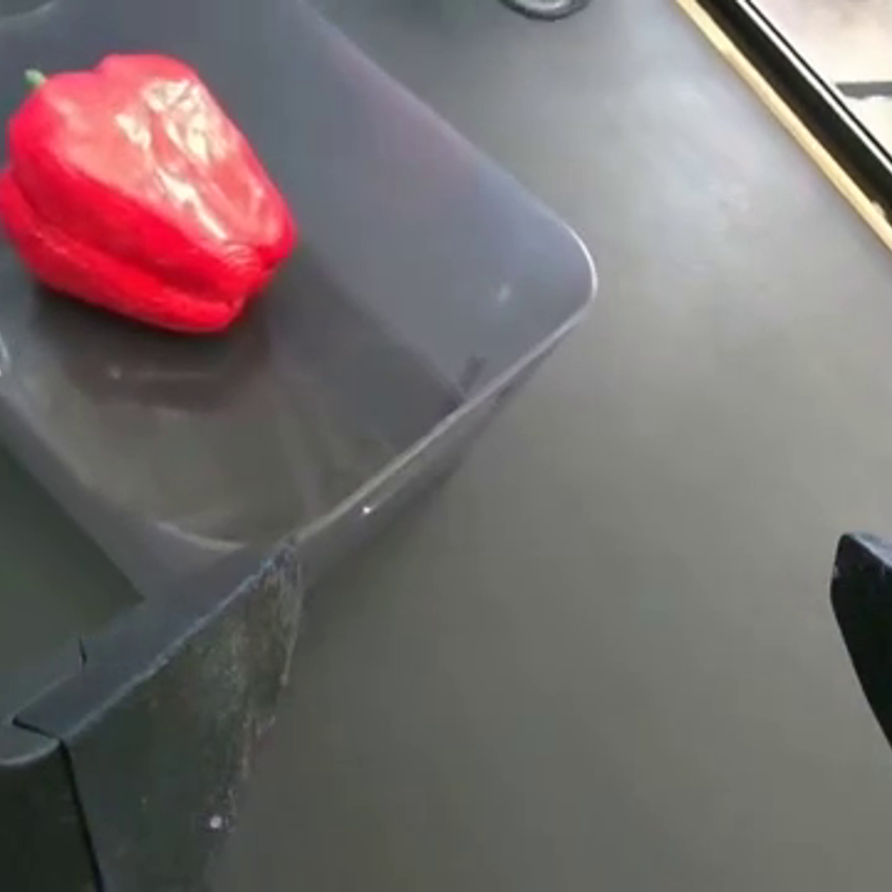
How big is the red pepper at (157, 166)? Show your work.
Physical size ~ 7.4 cm
Opposite edges: (107, 308), (192, 70)
Size in pixels = sqrt((192 - 107)**2 + (308 - 70)**2) = 253 px
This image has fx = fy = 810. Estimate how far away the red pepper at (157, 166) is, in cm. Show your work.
Depth = focal length * physical size / size in pixels = 810 * 7.4 / 253 = 23.7 cm
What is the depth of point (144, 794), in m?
0.068
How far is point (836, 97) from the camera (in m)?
0.469
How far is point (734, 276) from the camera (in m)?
0.381
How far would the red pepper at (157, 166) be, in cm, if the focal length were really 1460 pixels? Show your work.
Depth = focal length * physical size / size in pixels = 1460 * 7.4 / 253 = 42.7 cm
